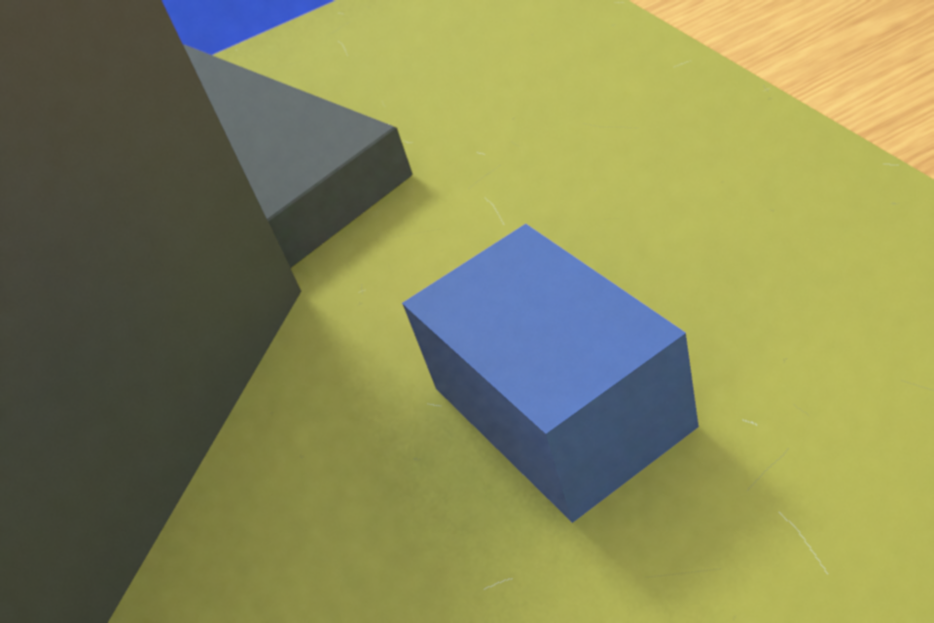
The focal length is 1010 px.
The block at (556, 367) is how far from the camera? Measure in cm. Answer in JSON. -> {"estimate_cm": 27.2}
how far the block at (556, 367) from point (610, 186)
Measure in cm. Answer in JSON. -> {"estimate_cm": 13.7}
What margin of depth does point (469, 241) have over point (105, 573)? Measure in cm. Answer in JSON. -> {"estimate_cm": 9.1}
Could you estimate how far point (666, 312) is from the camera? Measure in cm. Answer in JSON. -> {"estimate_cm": 33.2}
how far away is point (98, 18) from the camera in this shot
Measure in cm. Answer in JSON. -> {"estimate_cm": 28.4}
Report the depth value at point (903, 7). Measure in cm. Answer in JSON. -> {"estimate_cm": 181.6}
